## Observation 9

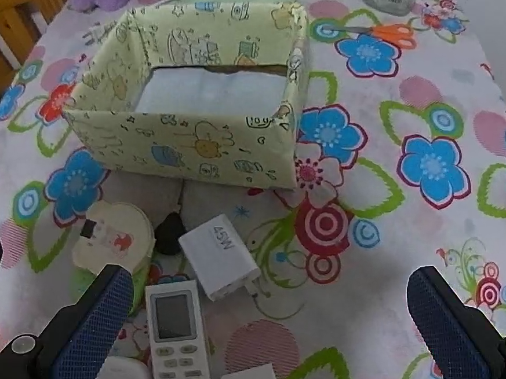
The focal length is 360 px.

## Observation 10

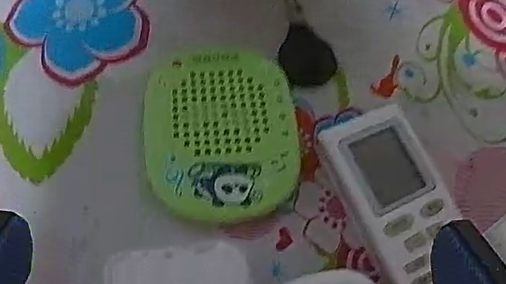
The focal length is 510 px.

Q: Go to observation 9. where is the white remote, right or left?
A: left
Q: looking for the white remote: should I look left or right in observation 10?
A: right
